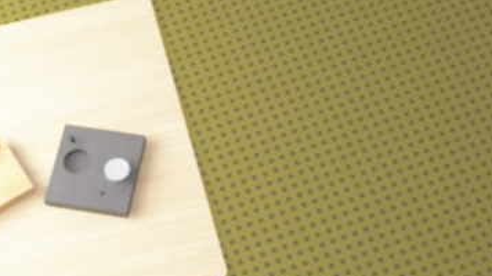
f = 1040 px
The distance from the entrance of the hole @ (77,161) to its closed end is 0.3 inches.
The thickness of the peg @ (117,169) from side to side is 1.0 inches.
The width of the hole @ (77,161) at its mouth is 1.2 inches.
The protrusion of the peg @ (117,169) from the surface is 0.4 inches.
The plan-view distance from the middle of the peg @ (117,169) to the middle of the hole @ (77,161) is 1.9 inches.
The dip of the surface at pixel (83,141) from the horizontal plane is 1 degree.
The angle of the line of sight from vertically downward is 29 degrees.
